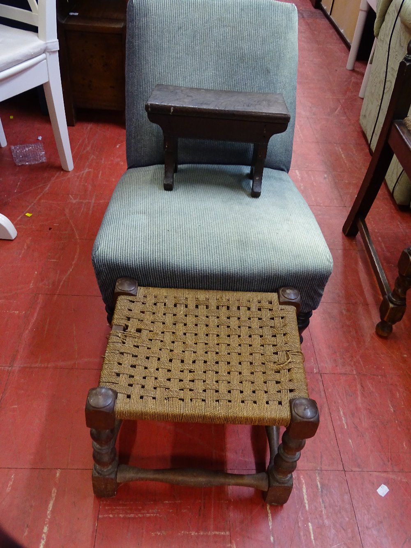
Q1. Quick one: depth of the stool frame @ (197, 477)?
[A] 1.27 metres
[B] 2.60 metres
A1. A

Q2. As seen in the photo, which lies farther from the camera: the white chair leg @ (57, 110) or the chair seat cushion @ (211, 233)?
[A] the white chair leg
[B] the chair seat cushion
A2. A

Q3. For the log: distance between the chair seat cushion @ (211, 233) and the white chair leg @ (57, 110)?
[A] 1.42 metres
[B] 2.32 metres
[C] 3.77 metres
[D] 0.87 metres
A3. D

Q4. Compute the depth of the bubble wrap piece in camera coordinates.
[A] 9.03 metres
[B] 2.22 metres
[C] 18.22 metres
[D] 4.48 metres
A4. B

Q5. Camera distance of pixel (357, 302)?
[A] 2.63 metres
[B] 1.75 metres
A5. B

Q6. Which one's nearer, pixel (262, 46) or pixel (43, 241)?
[A] pixel (43, 241)
[B] pixel (262, 46)
A6. B

